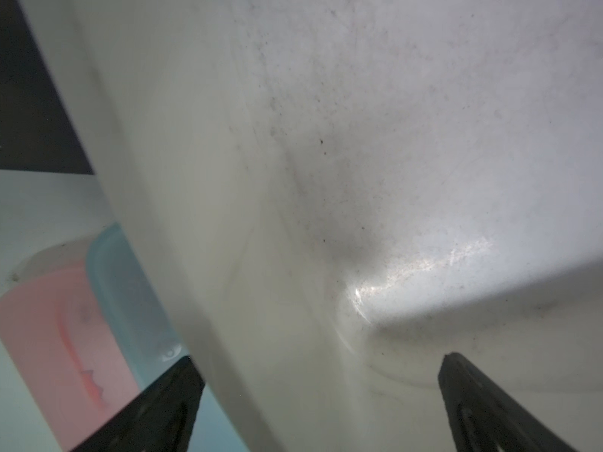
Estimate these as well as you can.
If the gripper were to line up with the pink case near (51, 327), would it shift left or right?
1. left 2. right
1
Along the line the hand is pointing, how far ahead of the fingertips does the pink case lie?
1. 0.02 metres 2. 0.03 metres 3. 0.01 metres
2
